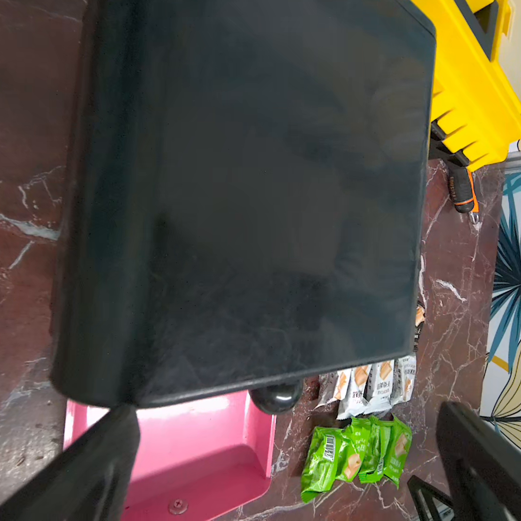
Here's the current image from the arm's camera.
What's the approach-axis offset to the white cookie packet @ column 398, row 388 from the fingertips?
I'd say 26.6cm.
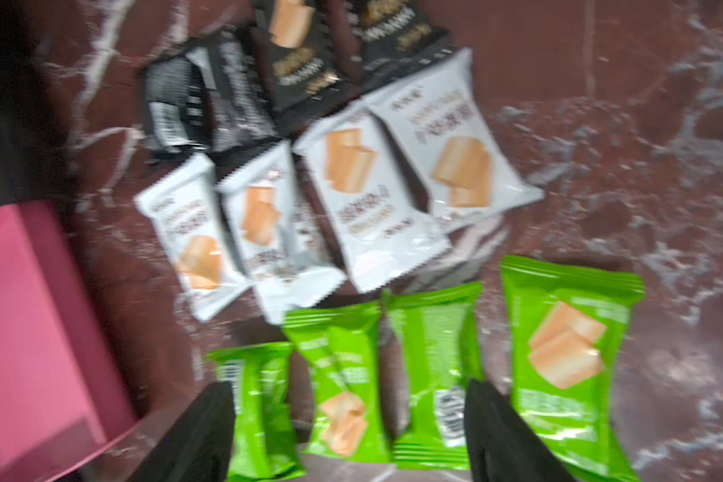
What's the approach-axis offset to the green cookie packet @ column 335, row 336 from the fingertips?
I'd say 8.0cm.
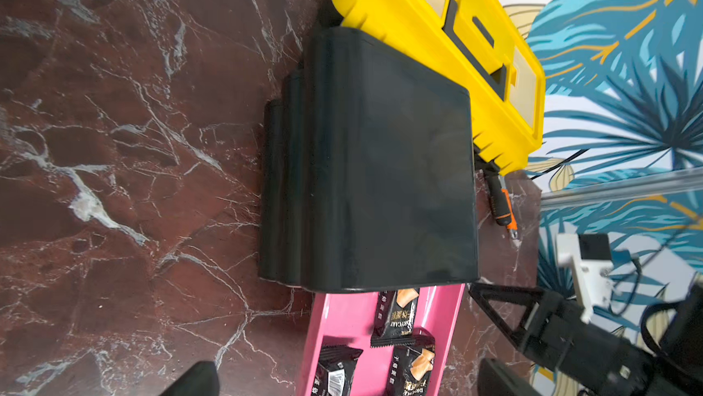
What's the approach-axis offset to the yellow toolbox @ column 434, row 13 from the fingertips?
I'd say 28.6cm.
